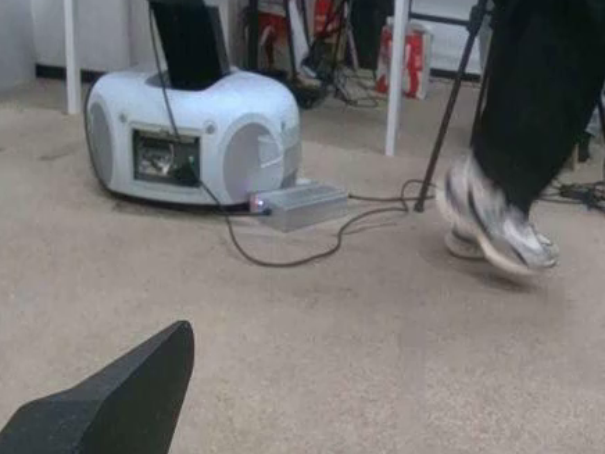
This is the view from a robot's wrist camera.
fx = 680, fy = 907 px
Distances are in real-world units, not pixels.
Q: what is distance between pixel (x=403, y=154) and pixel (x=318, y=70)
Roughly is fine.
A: 1.0 m
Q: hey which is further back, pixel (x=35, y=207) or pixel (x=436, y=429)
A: pixel (x=35, y=207)
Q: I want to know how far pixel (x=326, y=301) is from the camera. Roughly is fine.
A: 1.4 m
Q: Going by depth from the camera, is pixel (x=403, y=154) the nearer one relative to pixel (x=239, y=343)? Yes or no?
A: no
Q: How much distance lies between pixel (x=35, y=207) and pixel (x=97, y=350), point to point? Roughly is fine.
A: 0.7 m
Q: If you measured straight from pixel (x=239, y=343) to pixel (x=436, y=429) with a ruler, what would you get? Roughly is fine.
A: 0.4 m
